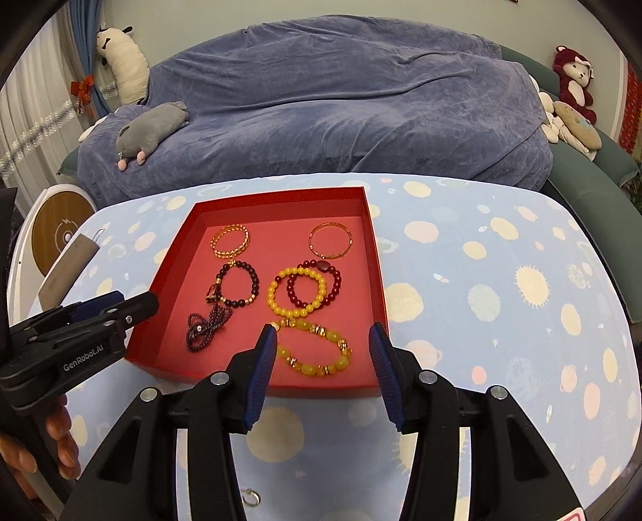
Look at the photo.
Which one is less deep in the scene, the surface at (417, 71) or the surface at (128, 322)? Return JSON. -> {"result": "surface at (128, 322)"}
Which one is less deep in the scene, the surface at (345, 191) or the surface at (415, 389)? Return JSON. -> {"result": "surface at (415, 389)"}
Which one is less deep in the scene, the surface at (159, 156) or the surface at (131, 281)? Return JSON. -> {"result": "surface at (131, 281)"}
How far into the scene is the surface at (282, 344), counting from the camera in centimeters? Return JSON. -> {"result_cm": 23.0}
